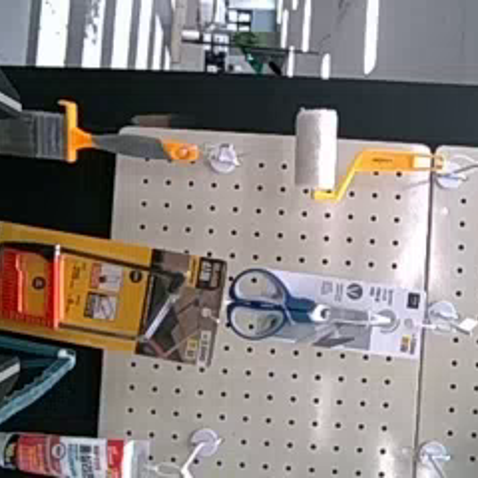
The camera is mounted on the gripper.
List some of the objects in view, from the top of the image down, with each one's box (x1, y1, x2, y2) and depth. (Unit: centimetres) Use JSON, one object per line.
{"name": "paint roller", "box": [295, 110, 444, 201], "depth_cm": 43.8}
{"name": "beige pegboard", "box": [100, 129, 430, 478], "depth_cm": 53.5}
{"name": "white pegboard hook", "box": [203, 143, 241, 173], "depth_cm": 54.0}
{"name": "white pegboard hook", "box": [422, 301, 478, 335], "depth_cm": 53.0}
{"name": "white pegboard hook", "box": [297, 307, 398, 345], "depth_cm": 45.3}
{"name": "white pegboard hook", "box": [418, 442, 452, 478], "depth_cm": 52.6}

